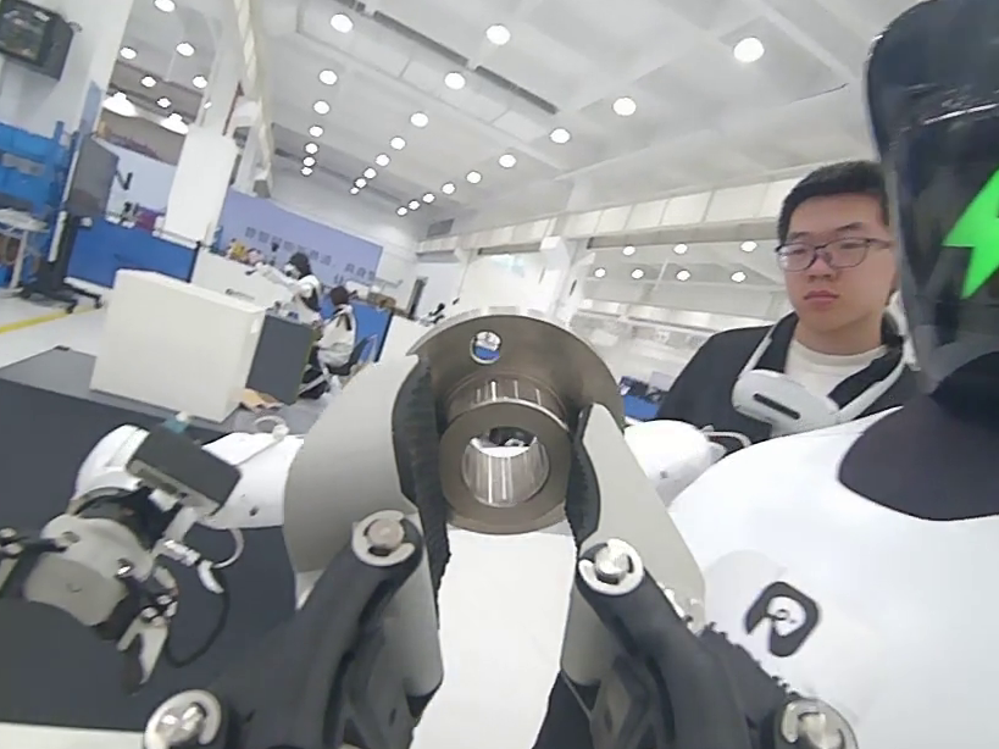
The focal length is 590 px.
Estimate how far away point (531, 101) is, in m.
6.95
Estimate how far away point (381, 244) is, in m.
7.17
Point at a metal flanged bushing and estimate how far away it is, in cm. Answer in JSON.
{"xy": [515, 381], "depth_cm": 12.7}
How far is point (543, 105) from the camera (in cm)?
693.5
